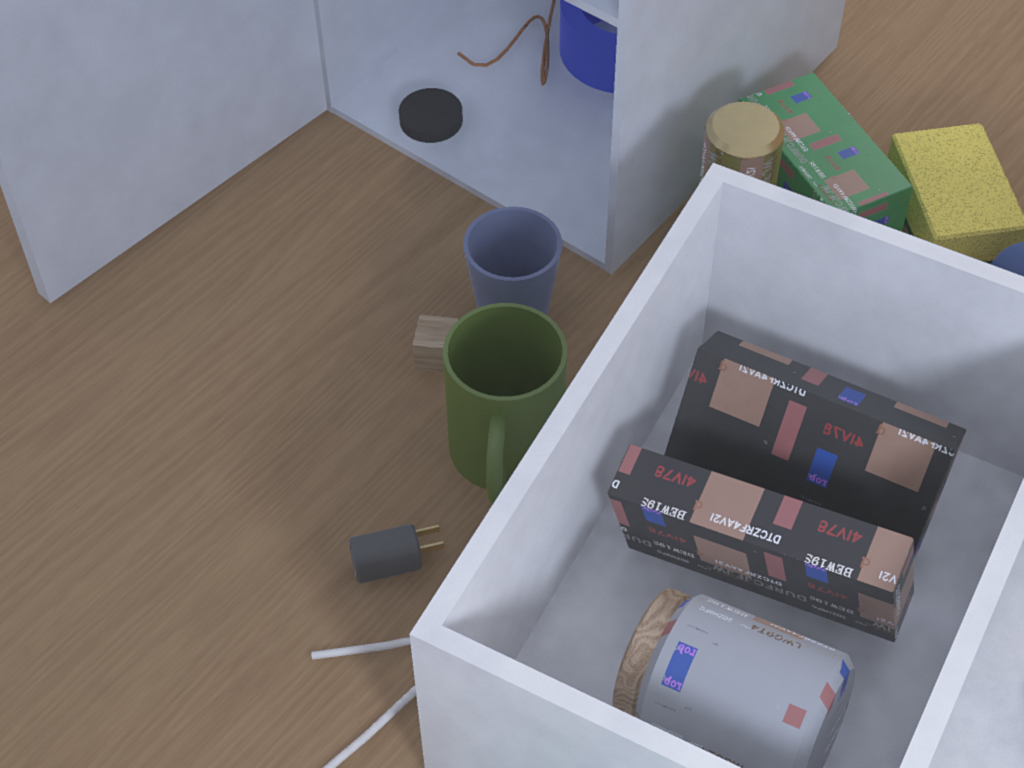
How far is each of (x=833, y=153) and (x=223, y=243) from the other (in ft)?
1.477

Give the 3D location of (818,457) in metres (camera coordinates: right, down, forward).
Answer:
(0.192, 0.046, 1.070)

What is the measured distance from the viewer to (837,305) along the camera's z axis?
1103 mm

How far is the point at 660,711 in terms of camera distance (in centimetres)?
93.9

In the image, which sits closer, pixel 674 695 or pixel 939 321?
pixel 674 695

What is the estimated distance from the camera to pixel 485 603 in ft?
3.096

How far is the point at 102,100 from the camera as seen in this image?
1.157 metres

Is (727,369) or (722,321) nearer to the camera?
(727,369)

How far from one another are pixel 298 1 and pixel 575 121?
0.770 ft

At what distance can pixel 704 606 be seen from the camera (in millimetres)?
958

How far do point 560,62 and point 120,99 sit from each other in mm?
376

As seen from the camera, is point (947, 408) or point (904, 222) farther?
point (904, 222)

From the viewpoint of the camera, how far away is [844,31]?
1407 millimetres

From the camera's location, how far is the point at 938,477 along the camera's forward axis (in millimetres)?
1042

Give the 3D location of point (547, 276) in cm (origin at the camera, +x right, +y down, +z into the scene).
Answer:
(2.4, -7.2, 115.5)

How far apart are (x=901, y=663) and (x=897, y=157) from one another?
40.7 centimetres

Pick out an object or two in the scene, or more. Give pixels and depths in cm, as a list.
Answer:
- jar [734, 683]: 92.3 cm
- sponge [957, 191]: 124.1 cm

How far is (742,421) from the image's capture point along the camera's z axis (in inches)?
42.69
